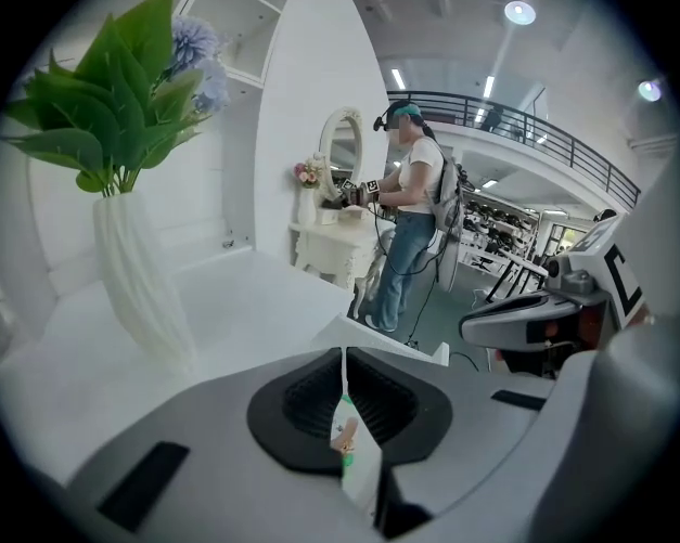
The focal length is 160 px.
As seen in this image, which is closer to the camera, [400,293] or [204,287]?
[204,287]

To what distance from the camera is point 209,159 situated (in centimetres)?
42.8

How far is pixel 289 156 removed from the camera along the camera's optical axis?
2.362 feet

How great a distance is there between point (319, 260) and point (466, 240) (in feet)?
12.624

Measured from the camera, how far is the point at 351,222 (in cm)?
116.3

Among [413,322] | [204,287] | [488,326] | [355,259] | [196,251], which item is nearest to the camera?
[488,326]

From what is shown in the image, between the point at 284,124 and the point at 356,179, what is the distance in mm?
818

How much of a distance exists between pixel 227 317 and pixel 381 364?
281 mm

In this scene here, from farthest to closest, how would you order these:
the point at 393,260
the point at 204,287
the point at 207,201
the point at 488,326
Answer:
1. the point at 393,260
2. the point at 207,201
3. the point at 204,287
4. the point at 488,326

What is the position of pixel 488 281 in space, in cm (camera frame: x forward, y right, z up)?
(263.8, 298.5, -19.9)

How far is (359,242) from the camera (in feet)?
2.519

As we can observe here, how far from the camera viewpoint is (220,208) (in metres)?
0.538

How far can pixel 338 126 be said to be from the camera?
36.43 inches

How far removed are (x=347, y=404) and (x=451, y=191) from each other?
1119mm

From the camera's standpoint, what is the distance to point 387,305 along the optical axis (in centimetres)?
117.4

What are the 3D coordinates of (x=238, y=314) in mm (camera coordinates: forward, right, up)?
(261, -182, -78)

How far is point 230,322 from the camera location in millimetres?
242

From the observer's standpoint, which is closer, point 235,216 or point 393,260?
point 235,216

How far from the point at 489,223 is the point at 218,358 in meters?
4.528

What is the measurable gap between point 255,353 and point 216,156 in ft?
2.224

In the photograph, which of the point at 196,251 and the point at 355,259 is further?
the point at 355,259

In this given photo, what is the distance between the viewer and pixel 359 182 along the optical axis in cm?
136.7

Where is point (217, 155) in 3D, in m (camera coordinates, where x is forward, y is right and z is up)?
(0.443, -0.450, 0.428)
